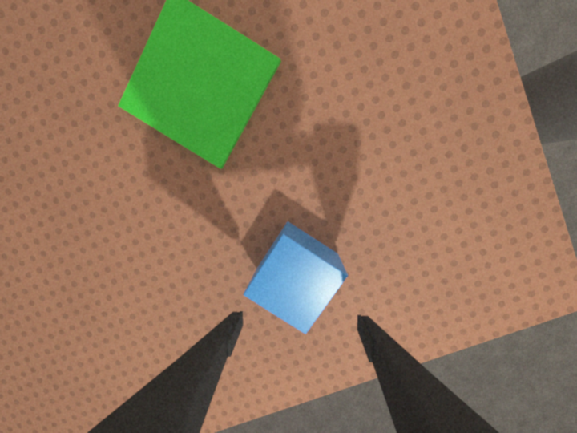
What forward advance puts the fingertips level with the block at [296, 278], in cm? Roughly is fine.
2
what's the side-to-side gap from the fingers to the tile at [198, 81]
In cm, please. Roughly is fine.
left by 8
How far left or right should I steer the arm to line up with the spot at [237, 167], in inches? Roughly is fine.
left by 2
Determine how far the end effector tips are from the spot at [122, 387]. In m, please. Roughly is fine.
0.22
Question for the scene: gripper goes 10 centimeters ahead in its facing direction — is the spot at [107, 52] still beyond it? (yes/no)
No.
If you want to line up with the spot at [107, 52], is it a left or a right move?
left
